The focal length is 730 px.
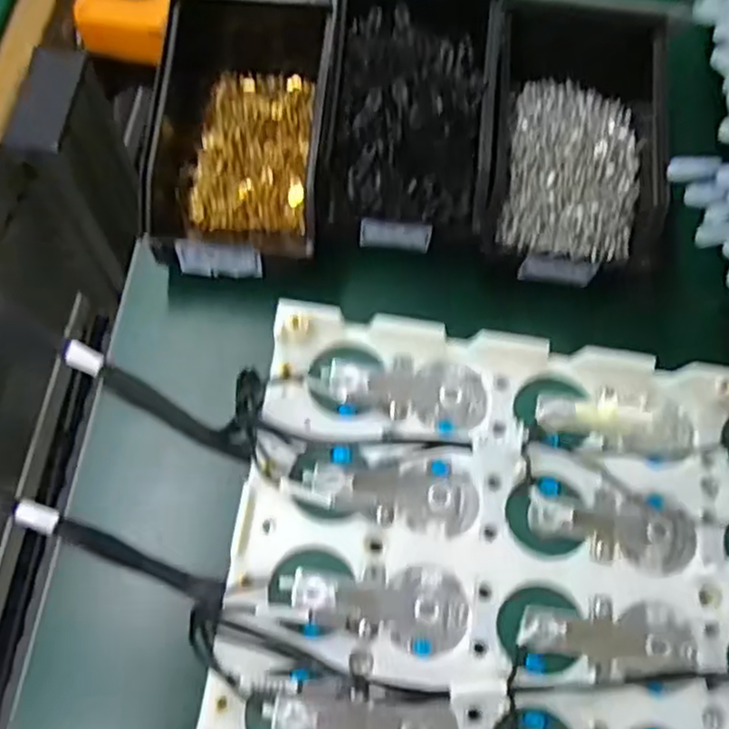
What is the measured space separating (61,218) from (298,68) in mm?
209

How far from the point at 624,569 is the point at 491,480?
5.9 centimetres

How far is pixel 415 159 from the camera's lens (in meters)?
0.46

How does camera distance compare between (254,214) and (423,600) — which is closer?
(423,600)

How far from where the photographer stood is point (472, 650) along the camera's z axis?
0.26m

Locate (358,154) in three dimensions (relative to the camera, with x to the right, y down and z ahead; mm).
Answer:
(-4, -129, 452)

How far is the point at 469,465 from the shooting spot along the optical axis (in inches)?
11.35

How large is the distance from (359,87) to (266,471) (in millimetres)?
279

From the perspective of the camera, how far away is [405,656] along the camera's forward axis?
258 millimetres

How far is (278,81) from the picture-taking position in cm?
52.0

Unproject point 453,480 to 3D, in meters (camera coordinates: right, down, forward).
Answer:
(0.035, 0.046, 0.284)

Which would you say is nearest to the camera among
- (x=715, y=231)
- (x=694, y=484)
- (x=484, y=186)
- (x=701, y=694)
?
(x=701, y=694)

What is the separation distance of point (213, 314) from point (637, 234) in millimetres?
277

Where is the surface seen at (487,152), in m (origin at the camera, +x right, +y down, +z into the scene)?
(0.072, -0.124, 0.434)

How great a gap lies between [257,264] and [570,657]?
0.29 m

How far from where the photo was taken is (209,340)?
0.49 metres

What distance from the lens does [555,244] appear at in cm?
44.9

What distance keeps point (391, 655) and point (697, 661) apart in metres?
0.11

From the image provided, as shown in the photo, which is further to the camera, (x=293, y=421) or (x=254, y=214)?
(x=254, y=214)

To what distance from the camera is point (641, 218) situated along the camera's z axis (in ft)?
1.52

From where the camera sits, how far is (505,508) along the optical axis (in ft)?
0.92

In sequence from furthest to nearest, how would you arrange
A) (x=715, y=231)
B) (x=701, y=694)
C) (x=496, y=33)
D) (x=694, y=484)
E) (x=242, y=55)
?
1. (x=242, y=55)
2. (x=496, y=33)
3. (x=715, y=231)
4. (x=694, y=484)
5. (x=701, y=694)

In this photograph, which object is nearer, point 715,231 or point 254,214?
point 715,231
